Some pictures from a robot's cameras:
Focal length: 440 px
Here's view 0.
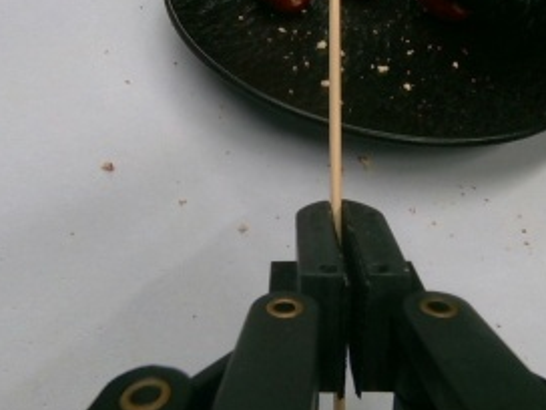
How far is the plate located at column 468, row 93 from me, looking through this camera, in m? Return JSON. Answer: {"value_m": 0.182}
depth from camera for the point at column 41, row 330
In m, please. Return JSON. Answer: {"value_m": 0.129}
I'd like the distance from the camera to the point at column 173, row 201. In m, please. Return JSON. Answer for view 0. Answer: {"value_m": 0.157}
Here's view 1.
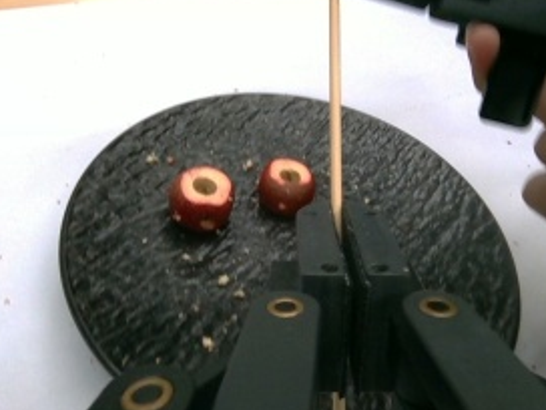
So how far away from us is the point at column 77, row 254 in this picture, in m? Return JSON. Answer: {"value_m": 0.175}
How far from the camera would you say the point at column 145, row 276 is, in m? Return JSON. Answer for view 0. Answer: {"value_m": 0.140}
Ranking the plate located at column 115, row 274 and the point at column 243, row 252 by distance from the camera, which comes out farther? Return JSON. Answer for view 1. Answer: {"value": "point at column 243, row 252"}
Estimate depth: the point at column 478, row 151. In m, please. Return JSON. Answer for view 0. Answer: {"value_m": 0.180}
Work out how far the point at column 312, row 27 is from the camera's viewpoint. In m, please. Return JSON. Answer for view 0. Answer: {"value_m": 0.207}
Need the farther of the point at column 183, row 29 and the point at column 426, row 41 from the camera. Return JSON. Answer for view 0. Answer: {"value": "point at column 426, row 41"}
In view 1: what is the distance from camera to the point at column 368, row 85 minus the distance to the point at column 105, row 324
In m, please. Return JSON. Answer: {"value_m": 0.196}
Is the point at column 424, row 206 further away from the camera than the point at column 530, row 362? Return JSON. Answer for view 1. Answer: {"value": true}
